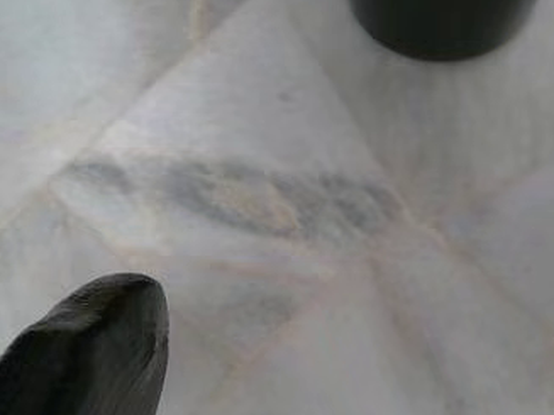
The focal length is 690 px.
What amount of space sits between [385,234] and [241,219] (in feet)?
0.530

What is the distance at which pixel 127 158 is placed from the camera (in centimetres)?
82.2

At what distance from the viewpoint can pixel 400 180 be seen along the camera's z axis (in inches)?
30.09

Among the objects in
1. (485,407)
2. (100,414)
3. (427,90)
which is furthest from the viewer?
(427,90)

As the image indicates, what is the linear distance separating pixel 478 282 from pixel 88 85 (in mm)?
518

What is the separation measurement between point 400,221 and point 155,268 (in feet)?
0.911

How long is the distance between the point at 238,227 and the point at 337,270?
12.3 cm

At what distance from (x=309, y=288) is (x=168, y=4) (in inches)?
15.93

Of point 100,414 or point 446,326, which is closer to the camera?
point 100,414

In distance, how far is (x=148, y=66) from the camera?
856mm

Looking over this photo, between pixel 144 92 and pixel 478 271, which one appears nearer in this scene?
pixel 478 271

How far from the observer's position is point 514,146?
759 mm

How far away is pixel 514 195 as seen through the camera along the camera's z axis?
0.742 meters

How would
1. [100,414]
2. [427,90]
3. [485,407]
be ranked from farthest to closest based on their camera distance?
[427,90] > [485,407] > [100,414]

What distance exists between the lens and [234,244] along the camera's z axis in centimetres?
76.9

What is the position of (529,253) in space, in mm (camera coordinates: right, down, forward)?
(269, 49, 722)

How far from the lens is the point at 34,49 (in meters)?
0.890

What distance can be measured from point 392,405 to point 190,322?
0.763 ft

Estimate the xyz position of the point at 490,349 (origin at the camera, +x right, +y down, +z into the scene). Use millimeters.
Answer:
(221, 148, 698)

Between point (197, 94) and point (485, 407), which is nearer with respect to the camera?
point (485, 407)

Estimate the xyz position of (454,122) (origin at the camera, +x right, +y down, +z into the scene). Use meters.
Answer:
(0.201, -0.096, 0.777)

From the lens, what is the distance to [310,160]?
78.7 cm

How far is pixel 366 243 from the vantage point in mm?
748
